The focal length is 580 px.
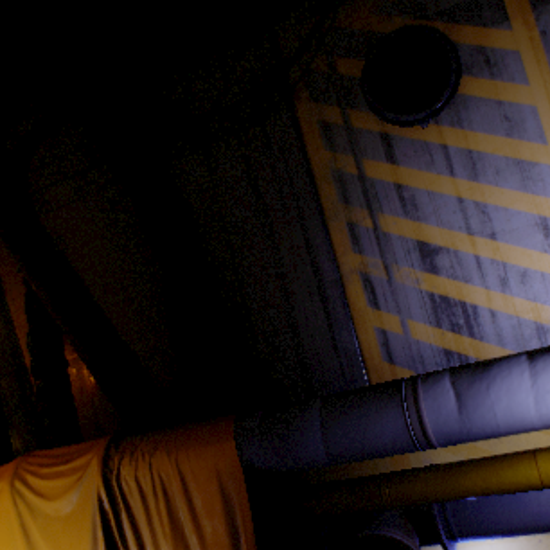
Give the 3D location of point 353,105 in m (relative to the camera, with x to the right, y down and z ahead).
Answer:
(0.70, -1.50, 5.08)

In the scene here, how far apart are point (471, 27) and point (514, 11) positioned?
339 millimetres

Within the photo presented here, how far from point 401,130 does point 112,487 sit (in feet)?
12.4

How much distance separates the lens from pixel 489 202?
4.63 metres

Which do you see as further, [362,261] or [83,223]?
[83,223]

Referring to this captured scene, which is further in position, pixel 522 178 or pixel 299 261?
pixel 299 261

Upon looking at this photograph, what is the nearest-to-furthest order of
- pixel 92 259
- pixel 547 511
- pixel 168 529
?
pixel 547 511
pixel 168 529
pixel 92 259

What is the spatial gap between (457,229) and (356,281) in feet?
3.17

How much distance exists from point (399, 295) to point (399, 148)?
1266mm

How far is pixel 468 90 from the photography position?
4.69 m

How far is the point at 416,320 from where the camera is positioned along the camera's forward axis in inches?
192

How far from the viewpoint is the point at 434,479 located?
378cm

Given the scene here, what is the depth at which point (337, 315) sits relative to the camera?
515cm

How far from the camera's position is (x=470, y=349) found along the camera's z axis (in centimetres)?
470

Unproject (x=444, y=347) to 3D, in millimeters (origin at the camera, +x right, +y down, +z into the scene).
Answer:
(1435, 616, 4782)

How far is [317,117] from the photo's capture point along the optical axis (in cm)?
521

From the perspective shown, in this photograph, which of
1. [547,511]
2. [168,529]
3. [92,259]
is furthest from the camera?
[92,259]

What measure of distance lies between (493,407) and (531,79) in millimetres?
2658

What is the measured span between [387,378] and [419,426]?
131 cm

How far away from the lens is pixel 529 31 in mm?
4508

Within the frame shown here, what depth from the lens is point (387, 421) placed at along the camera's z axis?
12.3 ft

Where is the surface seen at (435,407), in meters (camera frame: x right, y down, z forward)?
(1.03, 0.85, 3.63)

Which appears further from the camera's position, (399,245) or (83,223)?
(83,223)
